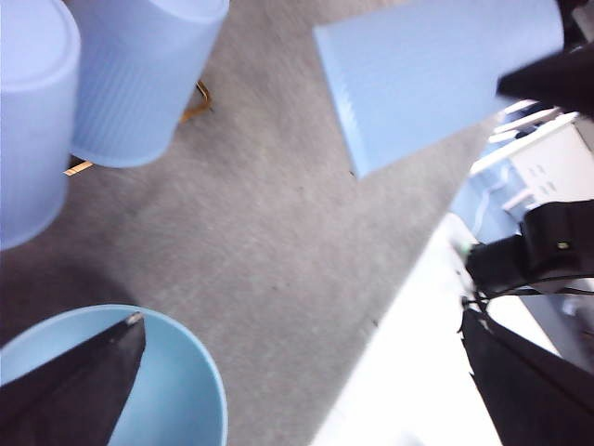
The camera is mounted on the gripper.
how much the gripper must go left-right, up-down and front-back for touching the bowl located at (175, 390)?
a: 8 cm to the right, 12 cm down, 11 cm forward
b: 8 cm to the left, 12 cm up, 11 cm forward
c: 8 cm to the left, 12 cm down, 11 cm forward
d: 8 cm to the right, 12 cm up, 11 cm forward
-> c: 8 cm to the left, 12 cm down, 11 cm forward
